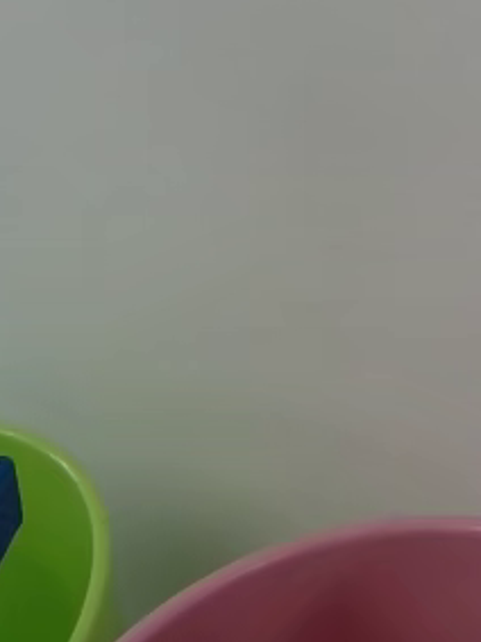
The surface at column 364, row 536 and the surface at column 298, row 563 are 0.7 in apart.
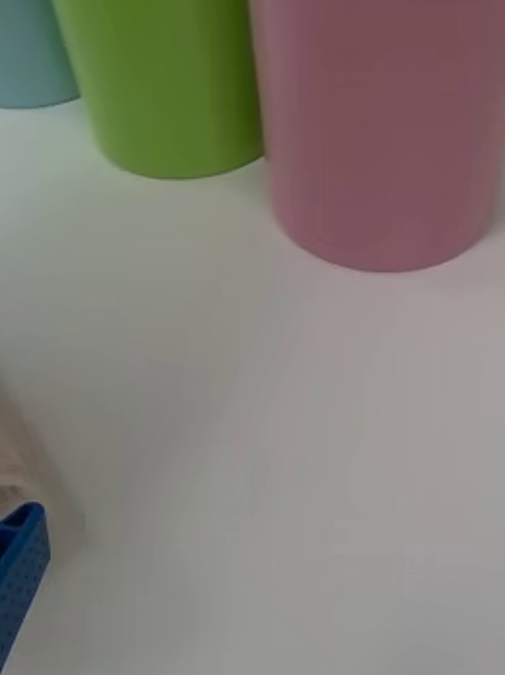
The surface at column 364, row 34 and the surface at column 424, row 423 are 7.7 in apart.
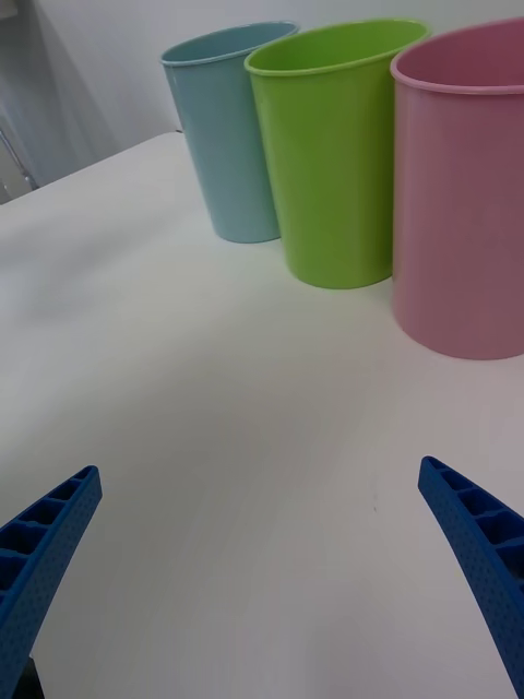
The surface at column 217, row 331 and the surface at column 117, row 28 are 34.0 in apart.
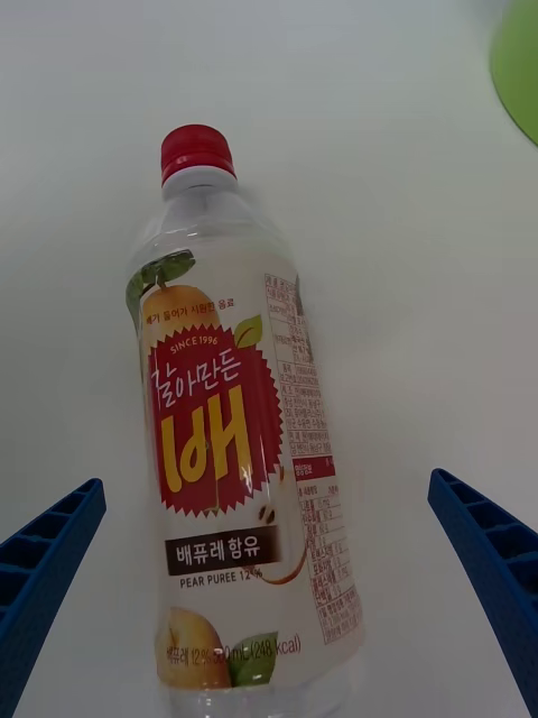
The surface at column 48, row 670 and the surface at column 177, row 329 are 5.7 in apart.
